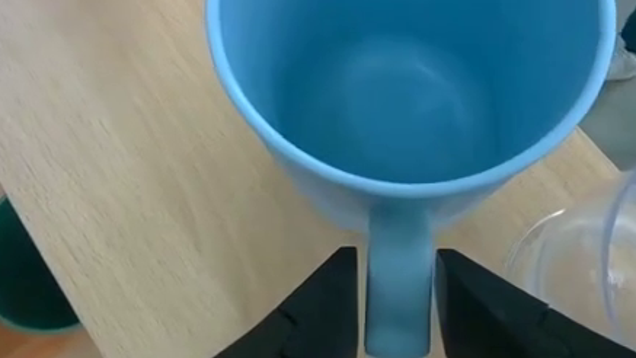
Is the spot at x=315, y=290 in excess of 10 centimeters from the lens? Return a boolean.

false

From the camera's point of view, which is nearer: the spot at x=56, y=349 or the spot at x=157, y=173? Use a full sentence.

From the camera's viewpoint, the closer of the spot at x=56, y=349 and the spot at x=157, y=173 is the spot at x=157, y=173.

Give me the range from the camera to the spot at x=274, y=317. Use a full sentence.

The depth at the spot at x=274, y=317 is 7.1 centimeters.

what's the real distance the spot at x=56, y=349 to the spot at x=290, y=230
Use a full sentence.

distance from the spot at x=56, y=349 to the spot at x=290, y=230 is roughly 23.5 centimeters

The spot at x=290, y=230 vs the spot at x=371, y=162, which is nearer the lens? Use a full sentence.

In this photo, of the spot at x=290, y=230 and the spot at x=371, y=162, the one closer to the camera is the spot at x=371, y=162.

